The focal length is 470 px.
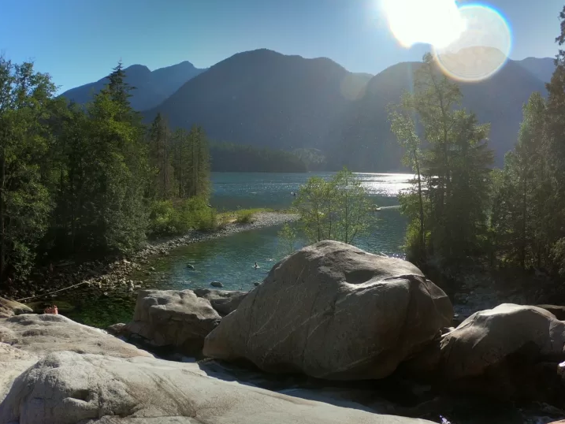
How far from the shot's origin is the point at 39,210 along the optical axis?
1347 inches

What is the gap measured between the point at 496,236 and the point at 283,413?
97.6 feet

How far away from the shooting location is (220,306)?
22416 mm

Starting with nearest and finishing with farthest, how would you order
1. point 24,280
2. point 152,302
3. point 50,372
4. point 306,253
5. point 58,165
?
point 50,372 → point 306,253 → point 152,302 → point 24,280 → point 58,165

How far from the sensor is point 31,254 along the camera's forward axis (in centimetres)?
3417

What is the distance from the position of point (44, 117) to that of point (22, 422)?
33.3 m

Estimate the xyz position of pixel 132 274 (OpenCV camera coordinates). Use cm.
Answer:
(-1185, 489, 3837)

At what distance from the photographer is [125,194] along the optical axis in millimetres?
45598

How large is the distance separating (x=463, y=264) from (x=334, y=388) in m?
24.2

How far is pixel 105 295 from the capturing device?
107 feet

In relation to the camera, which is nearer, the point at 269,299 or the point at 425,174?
the point at 269,299

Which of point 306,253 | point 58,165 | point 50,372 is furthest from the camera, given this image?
point 58,165

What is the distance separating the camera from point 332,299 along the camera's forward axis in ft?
46.4

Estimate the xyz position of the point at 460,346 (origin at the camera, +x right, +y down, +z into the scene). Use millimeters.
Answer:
(5300, 3961, 13979)

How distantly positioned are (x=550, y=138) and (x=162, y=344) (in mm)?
21387

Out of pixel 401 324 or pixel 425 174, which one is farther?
pixel 425 174

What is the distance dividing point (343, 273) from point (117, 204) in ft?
108

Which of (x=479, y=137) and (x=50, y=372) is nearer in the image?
(x=50, y=372)

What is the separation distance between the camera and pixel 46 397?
7080mm

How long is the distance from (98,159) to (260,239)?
21.2 m

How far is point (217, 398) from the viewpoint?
26.9 feet

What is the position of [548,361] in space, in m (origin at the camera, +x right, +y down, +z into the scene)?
(7.52, 4.19, 13.19)

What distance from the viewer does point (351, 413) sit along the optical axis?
29.1 feet
